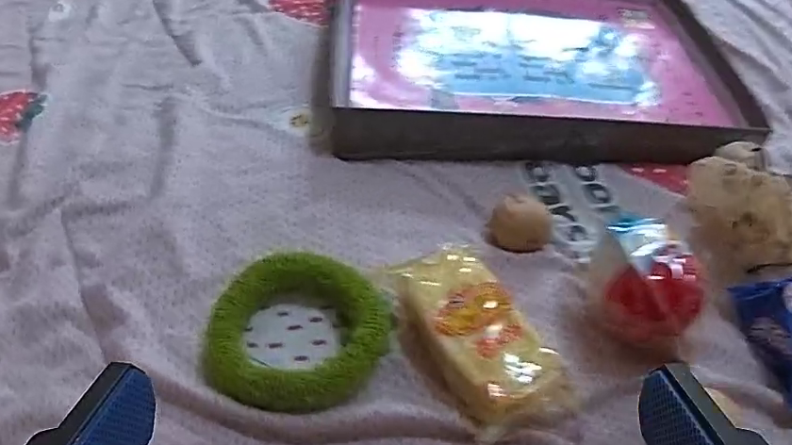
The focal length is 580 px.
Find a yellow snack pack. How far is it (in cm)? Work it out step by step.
Position in the image: (497, 368)
Endpoints: (438, 365), (522, 314)
Size in the image = √((522 − 438)² + (365 − 314)²) = 98 px
Actual size ≈ 4.1 cm
Distance = focal length × actual size / size in the image = 580 × 4.1 / 98 = 24.3 cm
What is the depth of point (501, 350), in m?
0.228
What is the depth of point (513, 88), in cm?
40.0
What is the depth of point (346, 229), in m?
0.299
